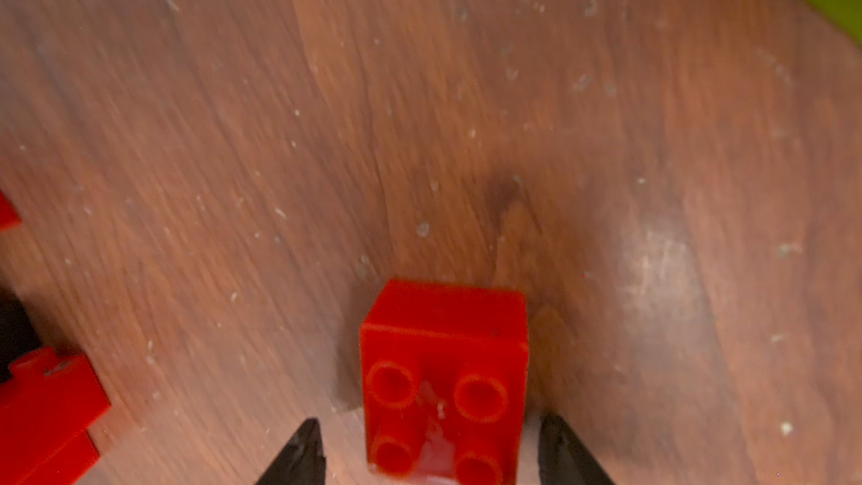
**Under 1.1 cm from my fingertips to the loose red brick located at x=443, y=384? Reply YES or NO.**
NO

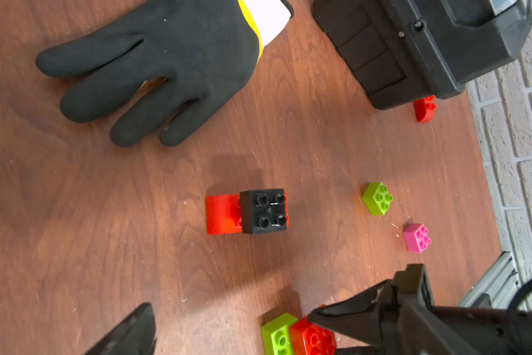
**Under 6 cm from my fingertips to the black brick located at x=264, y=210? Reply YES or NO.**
NO

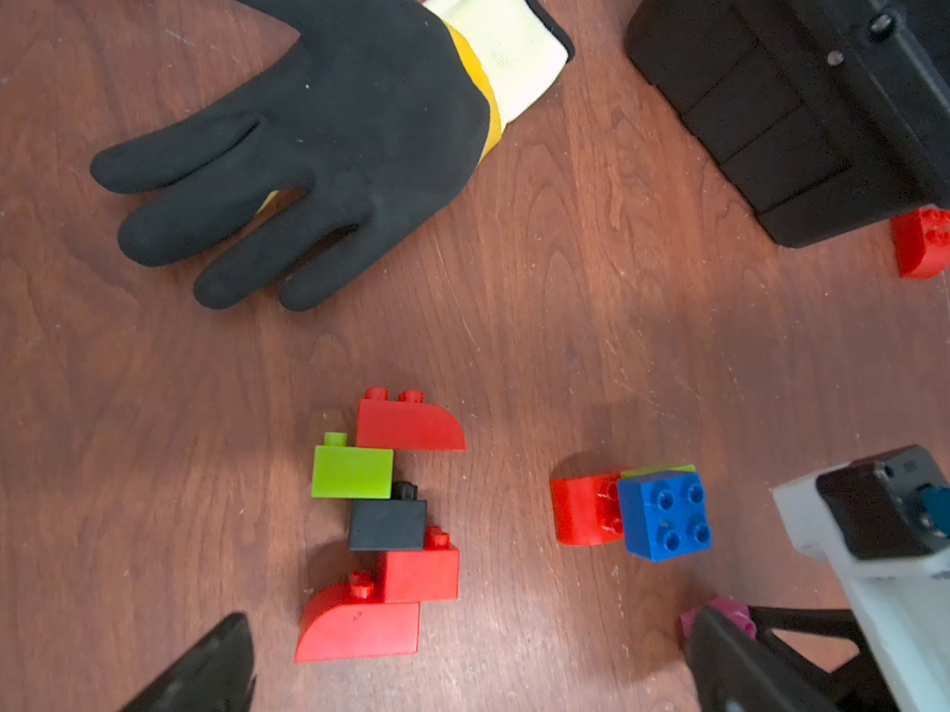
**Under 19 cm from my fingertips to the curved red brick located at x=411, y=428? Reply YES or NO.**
YES

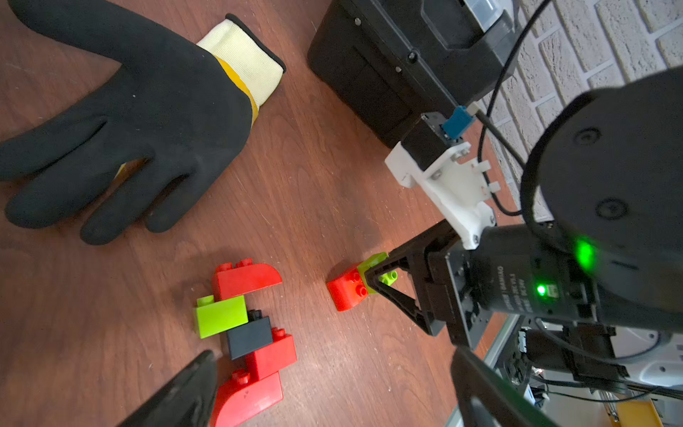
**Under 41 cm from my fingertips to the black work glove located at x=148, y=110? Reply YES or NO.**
YES

